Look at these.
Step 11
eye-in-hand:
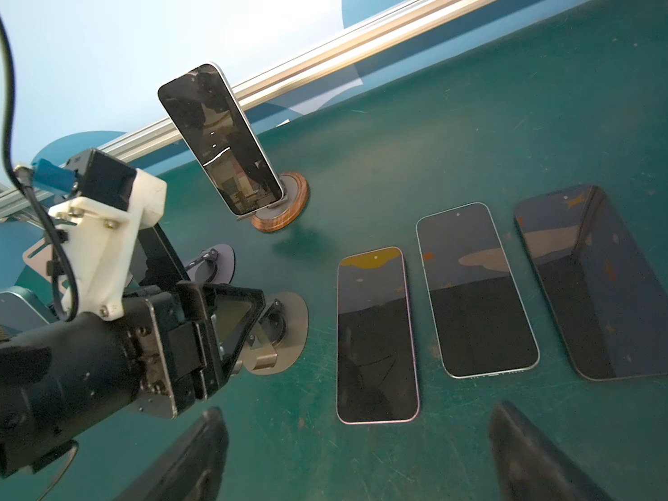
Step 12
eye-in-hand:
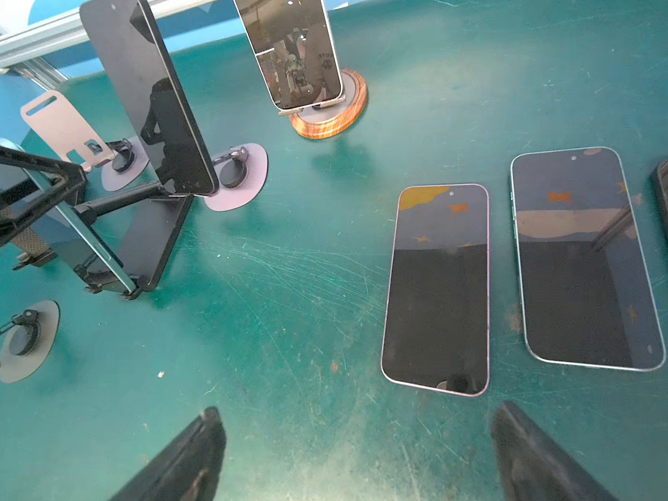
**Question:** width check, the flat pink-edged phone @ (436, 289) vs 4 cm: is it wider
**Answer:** yes

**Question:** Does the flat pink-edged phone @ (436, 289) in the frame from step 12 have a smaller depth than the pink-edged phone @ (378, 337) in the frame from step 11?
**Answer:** yes

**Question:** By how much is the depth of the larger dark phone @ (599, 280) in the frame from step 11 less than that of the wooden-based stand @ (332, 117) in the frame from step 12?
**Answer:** 8.8 cm

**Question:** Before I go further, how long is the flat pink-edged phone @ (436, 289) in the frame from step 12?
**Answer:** approximately 15.0 cm

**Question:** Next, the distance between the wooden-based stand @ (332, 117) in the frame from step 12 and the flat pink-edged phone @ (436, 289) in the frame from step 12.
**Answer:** approximately 20.2 cm

